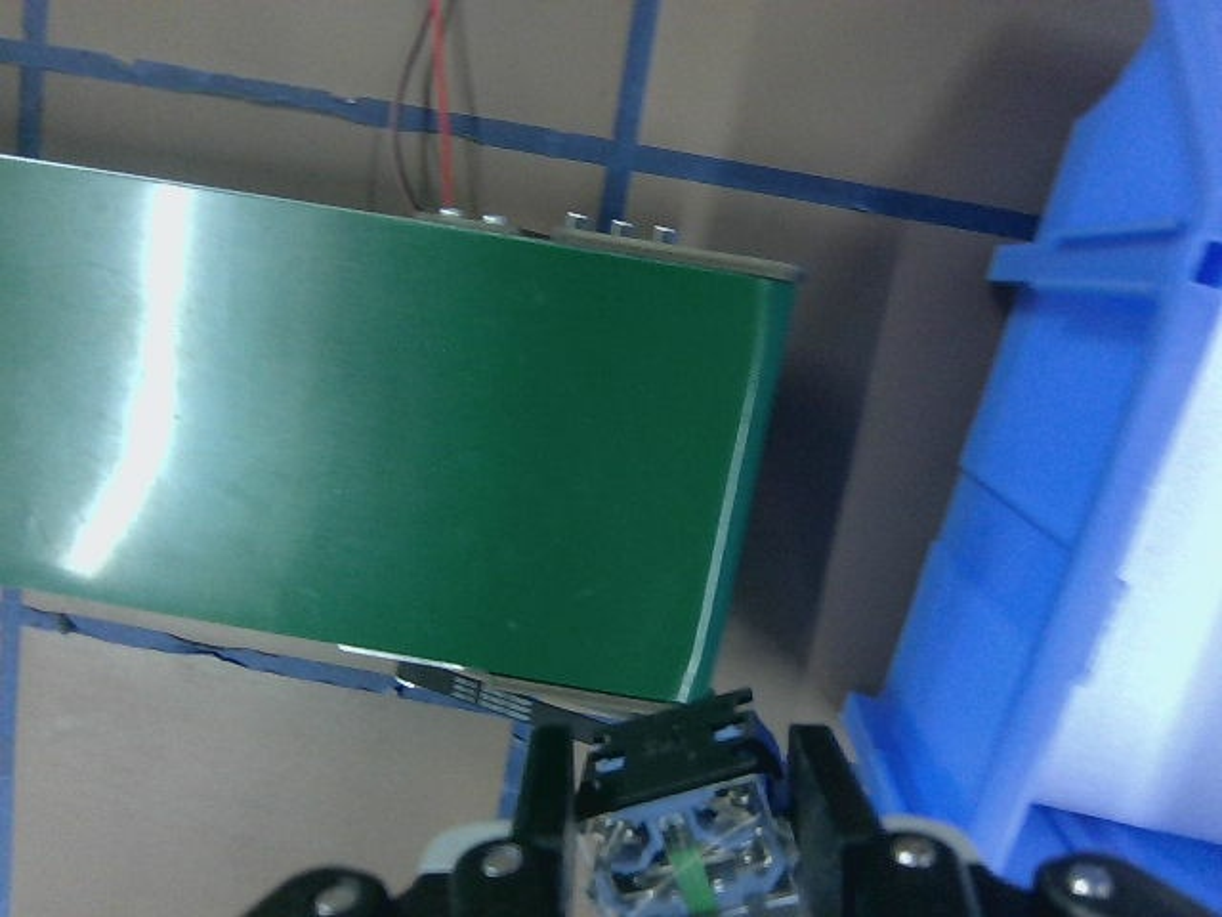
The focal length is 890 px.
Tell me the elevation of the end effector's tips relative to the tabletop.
About 21.5 cm.
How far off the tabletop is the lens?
About 36.0 cm.
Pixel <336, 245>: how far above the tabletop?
About 7.0 cm.
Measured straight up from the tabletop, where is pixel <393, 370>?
About 6.9 cm.
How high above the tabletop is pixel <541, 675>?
About 7.3 cm.
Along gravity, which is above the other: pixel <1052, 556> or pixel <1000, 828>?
Pixel <1000, 828>.
